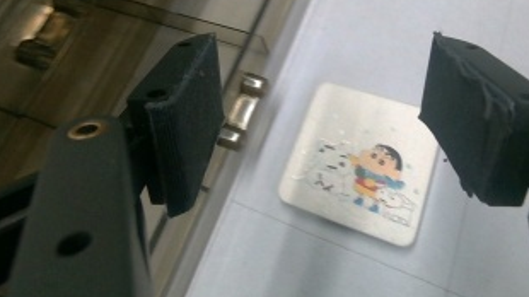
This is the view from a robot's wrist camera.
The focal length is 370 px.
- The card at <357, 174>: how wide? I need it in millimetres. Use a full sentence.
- Side to side, the width of the card at <357, 174> is about 58 mm.
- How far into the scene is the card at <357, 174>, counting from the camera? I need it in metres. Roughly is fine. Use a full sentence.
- The card at <357, 174> is at a depth of 0.16 m.
